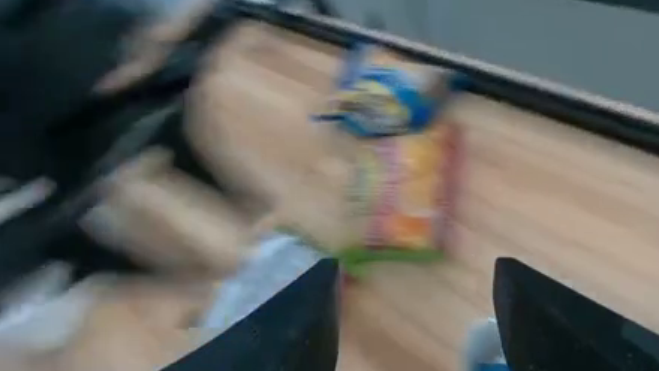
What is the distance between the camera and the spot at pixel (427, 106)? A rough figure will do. It's roughly 485 mm from the lens.
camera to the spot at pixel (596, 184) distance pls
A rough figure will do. 393 mm or so.
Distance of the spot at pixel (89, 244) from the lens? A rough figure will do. Roughly 228 mm.
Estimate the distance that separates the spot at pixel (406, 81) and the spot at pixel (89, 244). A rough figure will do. approx 348 mm
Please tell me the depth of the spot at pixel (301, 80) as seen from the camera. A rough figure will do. About 641 mm.
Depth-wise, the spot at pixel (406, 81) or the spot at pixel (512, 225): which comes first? The spot at pixel (512, 225) is nearer.
